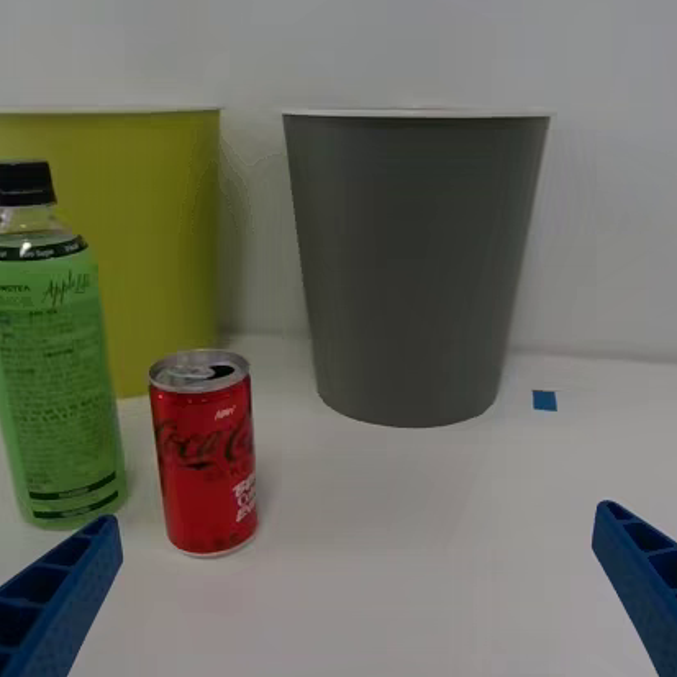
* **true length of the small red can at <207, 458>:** 11.1 cm.
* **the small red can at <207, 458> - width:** 5.2 cm.
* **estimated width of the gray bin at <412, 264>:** 16.5 cm.
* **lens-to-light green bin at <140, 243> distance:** 49.1 cm.
